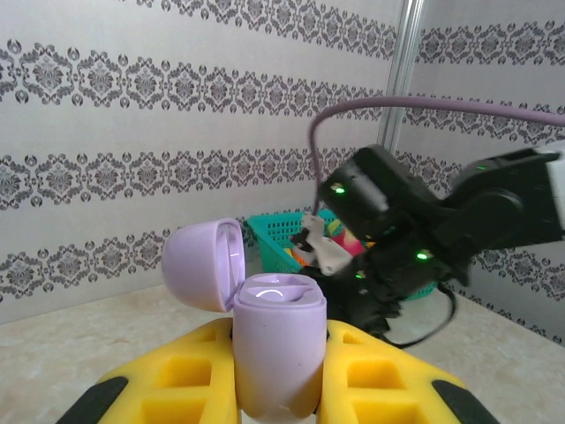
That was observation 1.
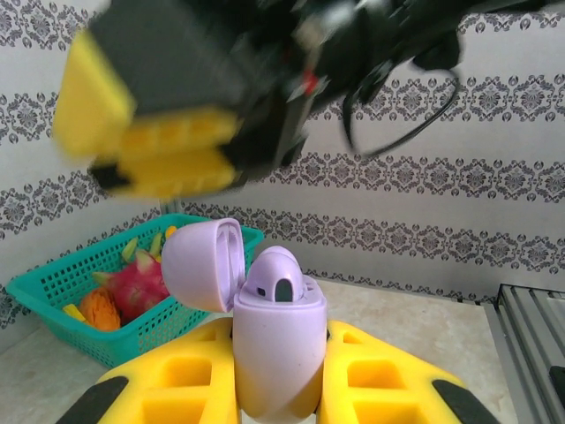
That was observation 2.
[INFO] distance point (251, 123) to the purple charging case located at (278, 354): 8.9cm
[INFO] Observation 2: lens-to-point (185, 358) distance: 7.3cm
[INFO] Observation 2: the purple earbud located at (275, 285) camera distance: 7.0cm
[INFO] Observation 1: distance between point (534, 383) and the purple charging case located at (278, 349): 58.5cm
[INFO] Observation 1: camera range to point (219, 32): 54.0cm
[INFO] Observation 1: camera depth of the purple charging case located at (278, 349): 6.7cm
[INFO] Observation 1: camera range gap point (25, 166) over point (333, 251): 7.0cm
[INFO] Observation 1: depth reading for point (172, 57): 51.0cm
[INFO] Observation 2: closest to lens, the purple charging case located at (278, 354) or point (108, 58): the purple charging case located at (278, 354)
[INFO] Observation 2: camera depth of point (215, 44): 11.4cm
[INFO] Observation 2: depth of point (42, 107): 55.2cm
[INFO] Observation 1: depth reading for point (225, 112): 59.0cm
